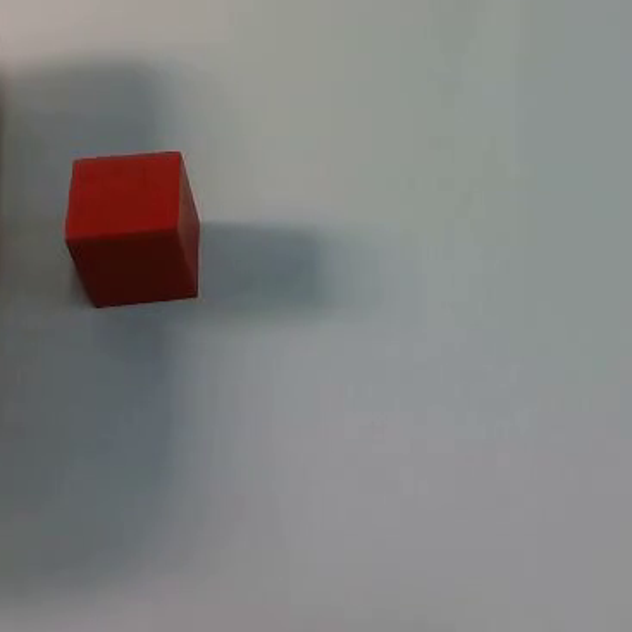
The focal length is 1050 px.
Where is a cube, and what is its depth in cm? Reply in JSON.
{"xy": [133, 228], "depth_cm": 45.6}
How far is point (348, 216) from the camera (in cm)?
52.6
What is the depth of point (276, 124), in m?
0.572
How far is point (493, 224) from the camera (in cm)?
52.0
